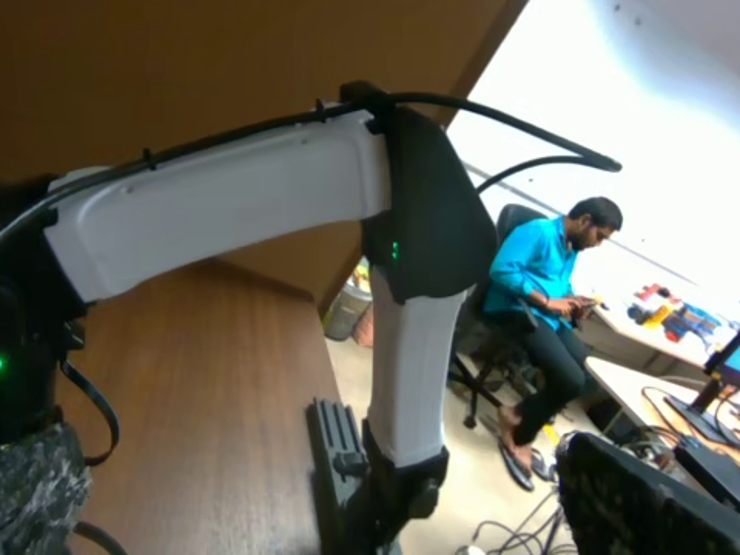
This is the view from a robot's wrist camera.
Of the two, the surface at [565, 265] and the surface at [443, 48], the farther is the surface at [565, 265].
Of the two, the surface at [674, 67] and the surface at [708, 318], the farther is the surface at [708, 318].
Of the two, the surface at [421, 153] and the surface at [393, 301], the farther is the surface at [393, 301].
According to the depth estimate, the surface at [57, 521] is 3 inches from the camera.
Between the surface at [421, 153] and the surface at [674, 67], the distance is 104 inches.
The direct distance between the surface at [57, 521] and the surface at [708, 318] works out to 139 inches.
